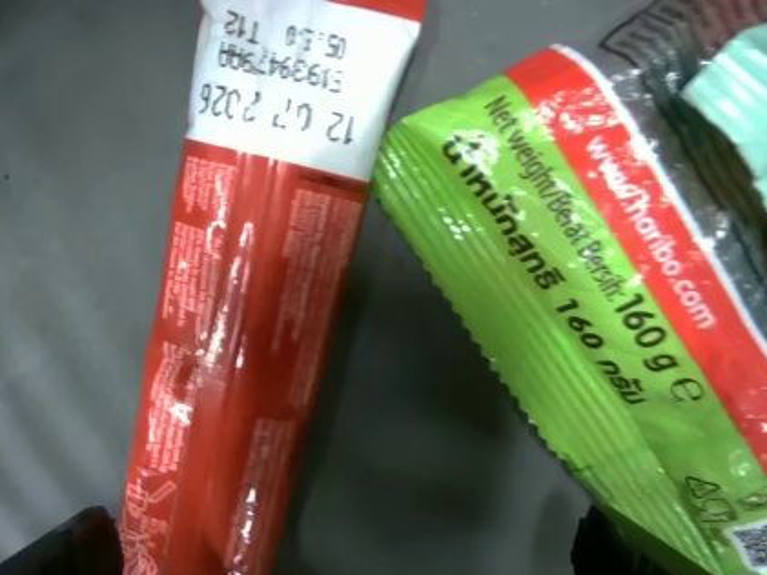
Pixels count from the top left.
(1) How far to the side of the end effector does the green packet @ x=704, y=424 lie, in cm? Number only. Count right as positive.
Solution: +5.5
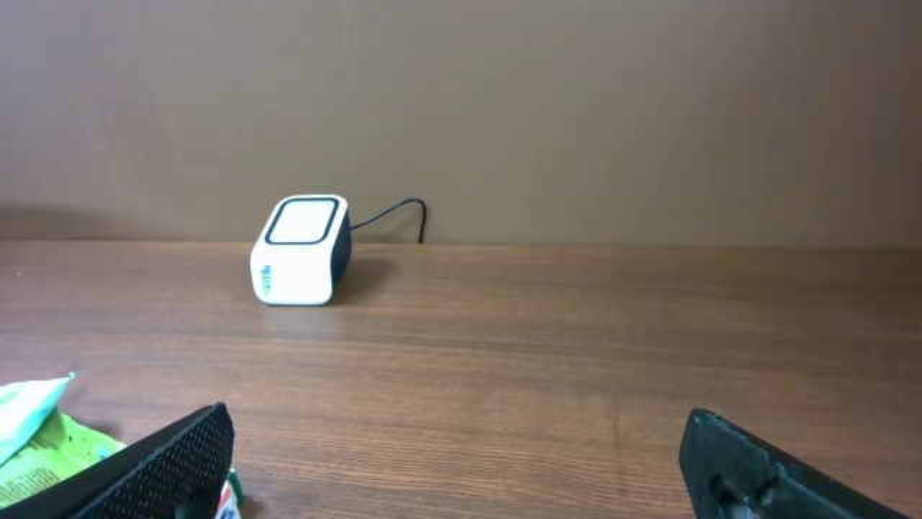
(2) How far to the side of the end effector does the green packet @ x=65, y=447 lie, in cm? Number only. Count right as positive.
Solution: -26.2
